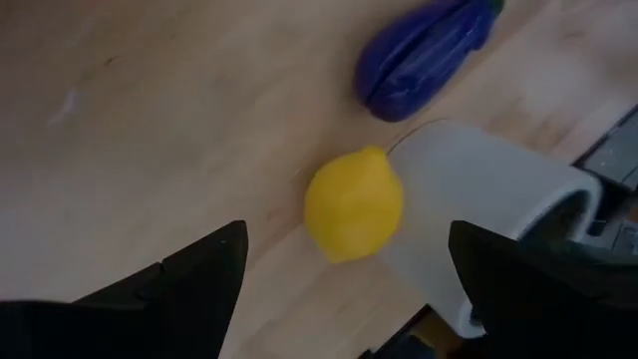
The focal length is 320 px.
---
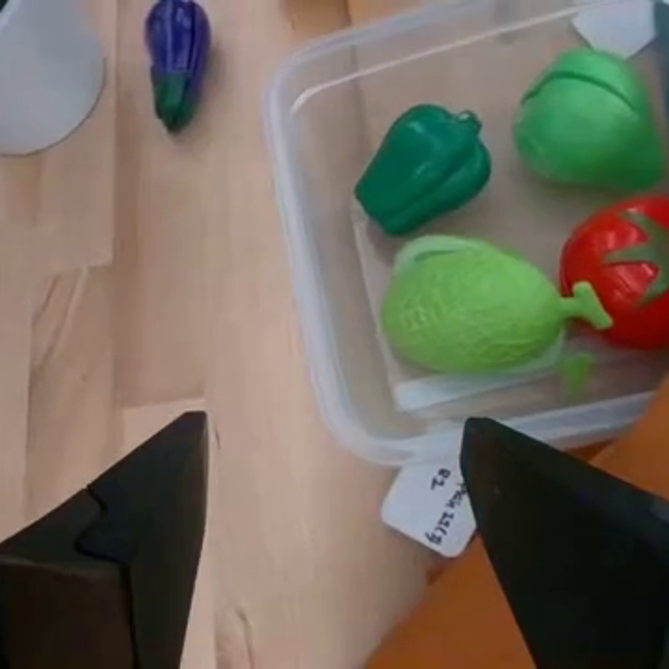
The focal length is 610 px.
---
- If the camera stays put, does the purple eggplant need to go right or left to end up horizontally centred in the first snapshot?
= left
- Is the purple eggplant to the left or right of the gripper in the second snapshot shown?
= left
